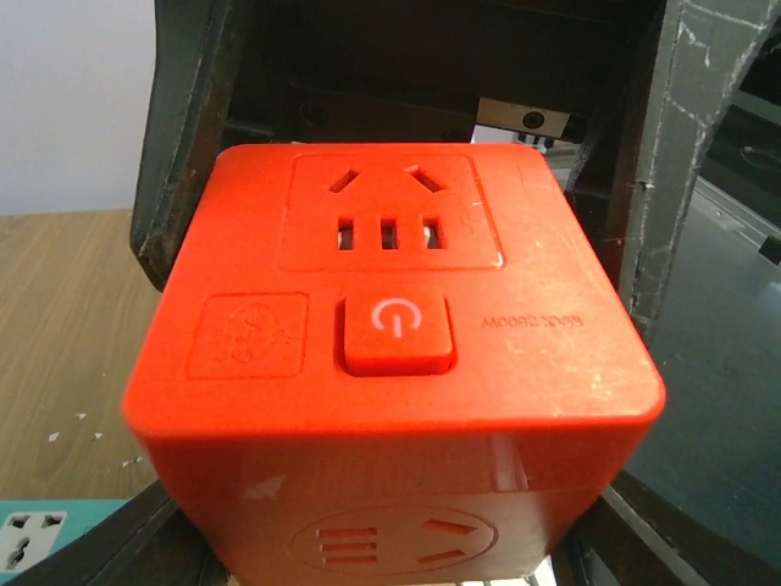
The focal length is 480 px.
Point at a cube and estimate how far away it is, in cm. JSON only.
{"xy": [391, 354], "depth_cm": 5.0}
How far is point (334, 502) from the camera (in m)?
0.058
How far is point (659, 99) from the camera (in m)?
0.075
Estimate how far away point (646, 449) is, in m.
0.381
